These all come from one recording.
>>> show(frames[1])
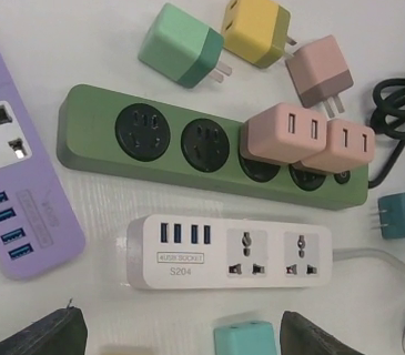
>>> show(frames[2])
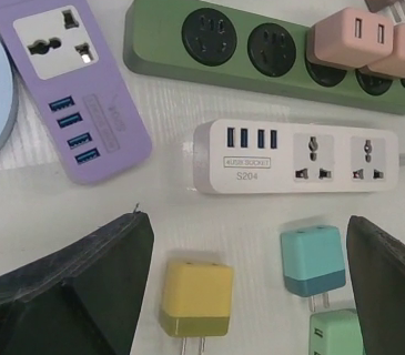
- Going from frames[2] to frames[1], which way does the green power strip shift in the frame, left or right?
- Left
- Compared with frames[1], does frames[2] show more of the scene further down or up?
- Down
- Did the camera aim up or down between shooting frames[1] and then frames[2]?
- Down
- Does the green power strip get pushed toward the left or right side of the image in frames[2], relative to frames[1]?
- Right
